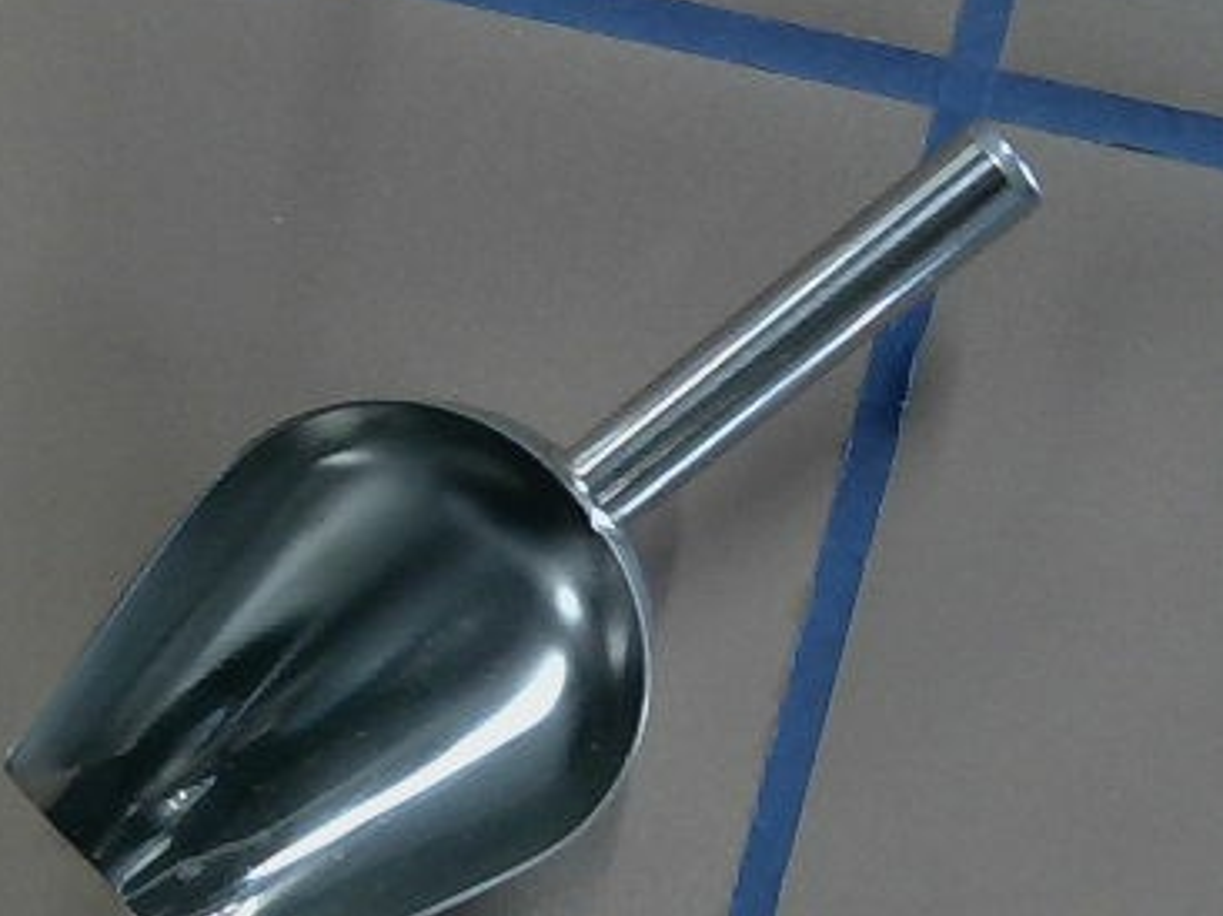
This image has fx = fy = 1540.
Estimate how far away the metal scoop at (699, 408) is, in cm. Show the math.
Physical span ≈ 23.2 cm
Edge pixels: (111, 884), (1018, 151)
Span in the image = √((1018 - 111)² + (884 - 151)²) = 1166 px
Distance from the camera = focal length × physical span / span in the image = 1540 × 23.2 / 1166 = 30.6 cm
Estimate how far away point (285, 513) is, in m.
0.297
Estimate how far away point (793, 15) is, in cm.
31.3
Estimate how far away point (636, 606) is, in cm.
28.5
